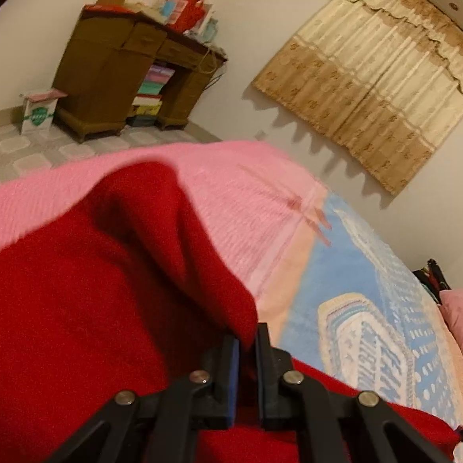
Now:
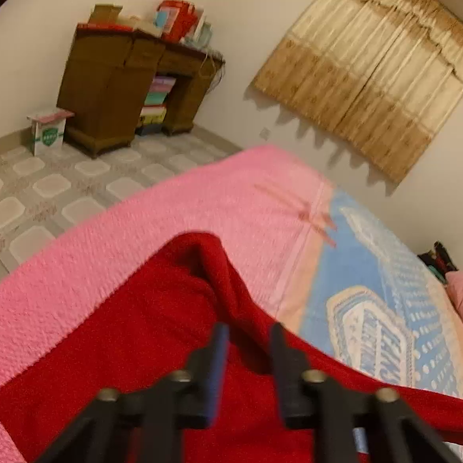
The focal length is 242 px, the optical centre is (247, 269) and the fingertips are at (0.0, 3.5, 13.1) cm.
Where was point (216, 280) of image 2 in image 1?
[152, 240]
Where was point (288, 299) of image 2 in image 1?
[266, 296]
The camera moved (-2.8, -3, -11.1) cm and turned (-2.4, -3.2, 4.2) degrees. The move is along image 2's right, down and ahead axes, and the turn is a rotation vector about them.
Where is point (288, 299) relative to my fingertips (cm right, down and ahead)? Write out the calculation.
Match in image 1: (266, 296)
Lens distortion: small
Without the rotation = (266, 296) rotated by (2.4, 3.2, -4.2) degrees = (281, 284)
Parallax in y = 284 - 299 = -15 px
Pixels from centre = 284 - 269 = 15 px
Depth = (focal length × move down - pixels from centre × move ahead) / parallax = (242 × (-3) - 15 × (-11.1)) / (-15) = (-726 - (-166.5)) / (-15) = -559.5 / (-15) = 37.3 cm
Right of the camera = (x - centre x) × depth / focal length = (288 - 247) × 37.3 / 242 = 6.3 cm
Down from the camera = (y - centre y) × depth / focal length = (299 - 269) × 37.3 / 242 = 4.6 cm
From the fingertips = (right, down, depth) - fingertips = (6.3, 4.6, 37.3) - (0.0, 3.5, 13.1) = (6.3, 1.1, 24.2) cm
Would the fingertips close on that exact spot? no
